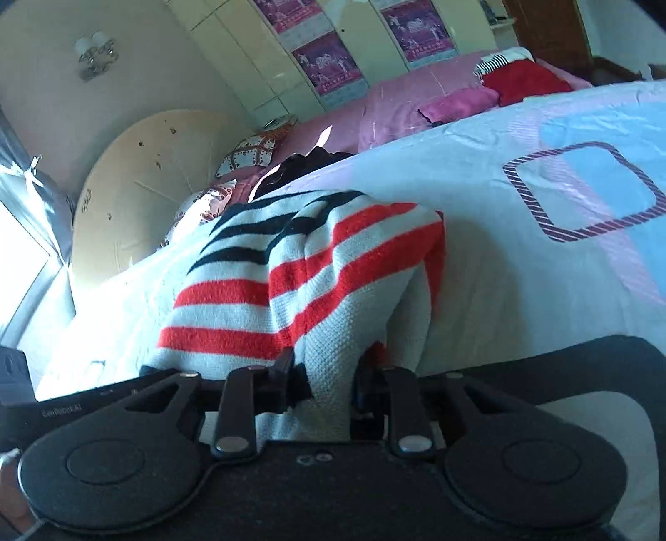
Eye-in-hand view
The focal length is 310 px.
Camera-wise, the spot at pixel x=485, y=291 or the spot at pixel x=326, y=341, which is closer? Reply in plain English.
Of the spot at pixel x=485, y=291 and the spot at pixel x=326, y=341, the one in front from the camera's view is the spot at pixel x=326, y=341.

Say which is nearer to the lens: the spot at pixel x=326, y=108 or the round headboard at x=150, y=179. Reply in plain English.
The nearer to the camera, of the spot at pixel x=326, y=108 and the round headboard at x=150, y=179, is the round headboard at x=150, y=179.

At what distance from the camera does the spot at pixel x=391, y=39 appear? Give it in feet. Reply in plain English.
Seen from the camera, the spot at pixel x=391, y=39 lies at a depth of 5.6 feet.

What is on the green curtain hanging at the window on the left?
The curtain is grey-blue, not green.

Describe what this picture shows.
A black gripper holds a striped knitted garment over a light-coloured bed, with a rounded headboard, pillows and a pink-covered surface in the background.

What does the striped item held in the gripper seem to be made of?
Knitted fabric

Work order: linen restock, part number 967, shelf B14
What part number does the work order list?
967

